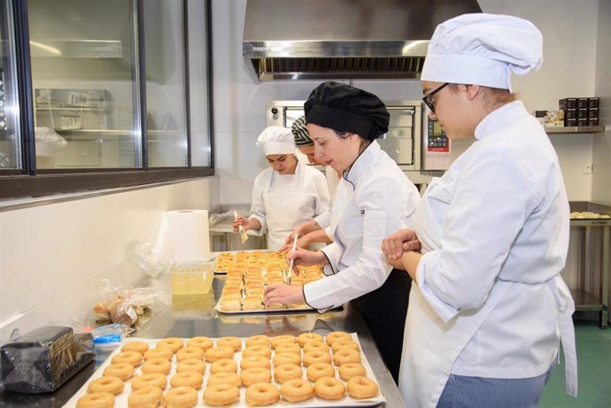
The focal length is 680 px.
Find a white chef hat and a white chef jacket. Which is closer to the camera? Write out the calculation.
White chef hat: pixel (483, 50), depth ≈ 173.4 cm
White chef jacket: pixel (362, 227), depth ≈ 232.8 cm
Comparison: 173.4 < 232.8
Answer: white chef hat
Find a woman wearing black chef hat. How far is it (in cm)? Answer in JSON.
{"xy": [359, 217], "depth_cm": 232.8}
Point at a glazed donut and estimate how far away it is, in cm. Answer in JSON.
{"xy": [106, 385], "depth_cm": 172.8}
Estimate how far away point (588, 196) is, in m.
5.181
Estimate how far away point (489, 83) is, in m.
1.736
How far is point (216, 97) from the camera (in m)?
5.099
